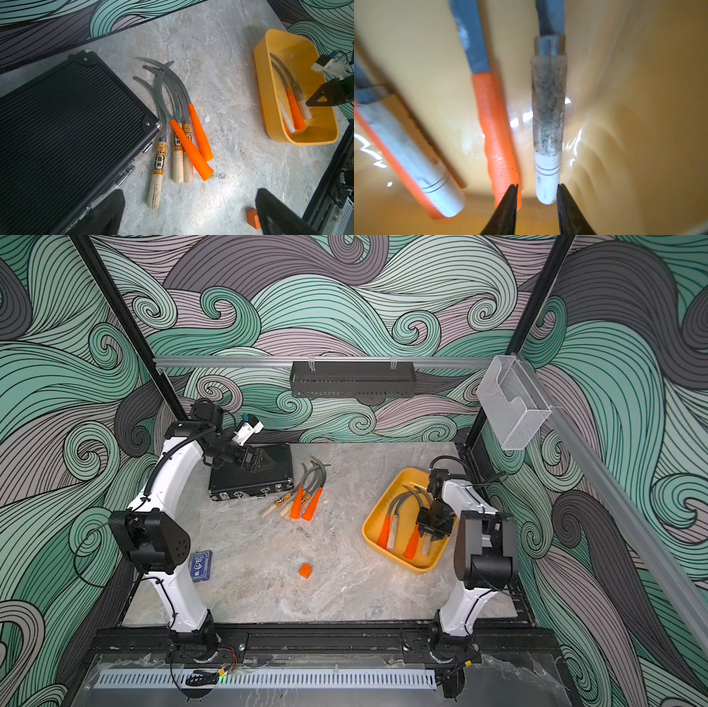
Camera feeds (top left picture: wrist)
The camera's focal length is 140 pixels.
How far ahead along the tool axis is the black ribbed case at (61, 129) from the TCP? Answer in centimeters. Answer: 12.8
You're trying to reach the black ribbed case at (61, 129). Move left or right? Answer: left
